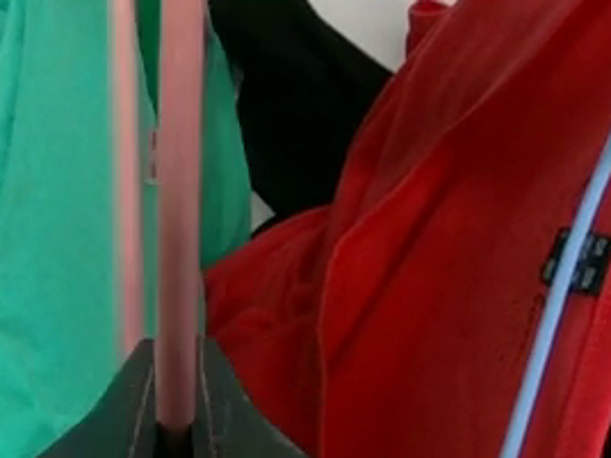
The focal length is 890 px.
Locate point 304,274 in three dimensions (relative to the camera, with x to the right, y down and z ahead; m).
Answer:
(-0.002, 0.022, 0.424)

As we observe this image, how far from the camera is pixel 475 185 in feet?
1.091

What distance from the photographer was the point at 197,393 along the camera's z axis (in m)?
0.114

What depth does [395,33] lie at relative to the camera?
0.545 metres

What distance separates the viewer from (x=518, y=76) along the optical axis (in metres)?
0.309

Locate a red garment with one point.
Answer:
(477, 288)

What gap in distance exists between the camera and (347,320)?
0.356 metres

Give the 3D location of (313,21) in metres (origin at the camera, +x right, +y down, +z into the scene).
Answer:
(0.003, -0.118, 0.515)

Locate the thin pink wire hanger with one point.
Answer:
[183,37]

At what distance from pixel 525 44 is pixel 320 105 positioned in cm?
20.5

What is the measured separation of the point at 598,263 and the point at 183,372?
14.9 cm

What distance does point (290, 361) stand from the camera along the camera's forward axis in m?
0.392

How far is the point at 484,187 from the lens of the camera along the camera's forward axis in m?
0.329

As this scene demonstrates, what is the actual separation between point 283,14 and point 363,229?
207 millimetres

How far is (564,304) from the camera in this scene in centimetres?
23.9
